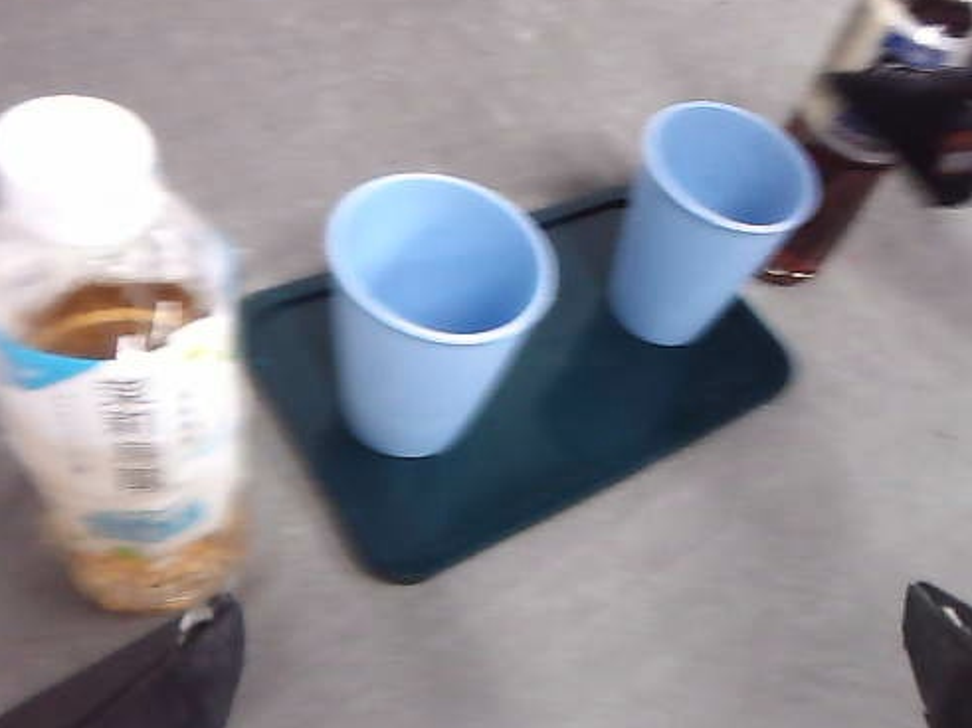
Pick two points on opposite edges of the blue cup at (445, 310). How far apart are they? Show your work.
Actual size ≈ 11.8 cm
Endpoints: (434, 175), (457, 439)
Size in the image = √((457 − 434)² + (439 − 175)²) = 265 px
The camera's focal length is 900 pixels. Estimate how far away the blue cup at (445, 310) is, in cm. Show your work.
Depth = focal length × actual size / size in the image = 900 × 11.8 / 265 = 40.1 cm
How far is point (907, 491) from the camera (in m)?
0.487
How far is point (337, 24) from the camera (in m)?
0.565
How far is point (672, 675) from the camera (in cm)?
39.3
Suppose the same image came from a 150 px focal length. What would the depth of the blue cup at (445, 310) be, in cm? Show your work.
Depth = focal length × actual size / size in the image = 150 × 11.8 / 265 = 6.7 cm
